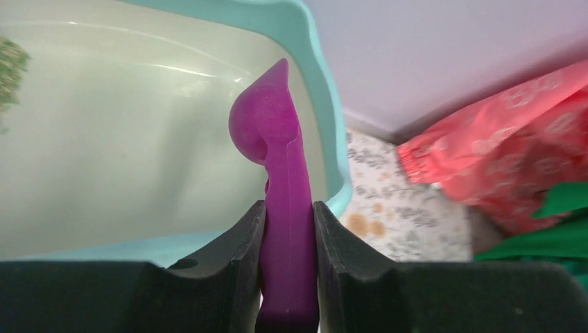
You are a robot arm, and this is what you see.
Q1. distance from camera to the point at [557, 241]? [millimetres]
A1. Approx. 466 mm.

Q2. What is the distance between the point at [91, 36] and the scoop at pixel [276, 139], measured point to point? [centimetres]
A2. Approx. 33.9 cm.

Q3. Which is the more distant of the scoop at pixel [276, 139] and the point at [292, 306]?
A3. The scoop at pixel [276, 139].

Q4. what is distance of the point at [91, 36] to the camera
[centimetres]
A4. Approx. 35.5 cm.

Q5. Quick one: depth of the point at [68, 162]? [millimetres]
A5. Approx. 330 mm.

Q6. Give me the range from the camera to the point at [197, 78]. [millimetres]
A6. Approx. 445 mm.

